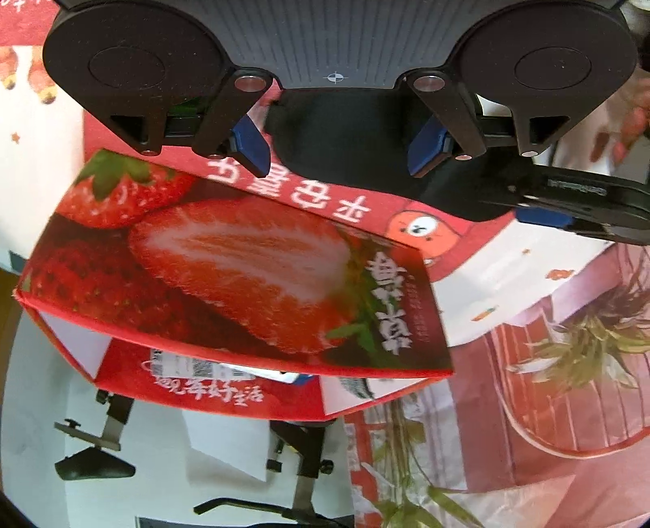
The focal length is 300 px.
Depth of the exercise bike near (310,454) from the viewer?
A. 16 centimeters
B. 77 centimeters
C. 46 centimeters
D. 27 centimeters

B

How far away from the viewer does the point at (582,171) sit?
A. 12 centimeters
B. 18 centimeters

A

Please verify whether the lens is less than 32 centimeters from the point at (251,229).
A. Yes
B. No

A

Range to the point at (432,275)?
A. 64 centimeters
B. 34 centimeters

B

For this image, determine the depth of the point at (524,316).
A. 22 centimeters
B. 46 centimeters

B

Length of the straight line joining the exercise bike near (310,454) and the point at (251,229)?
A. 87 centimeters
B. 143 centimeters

A

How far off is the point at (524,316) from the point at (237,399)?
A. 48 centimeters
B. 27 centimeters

A

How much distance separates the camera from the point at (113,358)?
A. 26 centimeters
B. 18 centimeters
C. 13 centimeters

A

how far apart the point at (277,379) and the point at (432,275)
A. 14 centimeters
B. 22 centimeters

B

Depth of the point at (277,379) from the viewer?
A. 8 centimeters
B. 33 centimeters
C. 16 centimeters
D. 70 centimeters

B

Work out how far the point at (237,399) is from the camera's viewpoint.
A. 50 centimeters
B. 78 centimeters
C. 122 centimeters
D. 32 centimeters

D

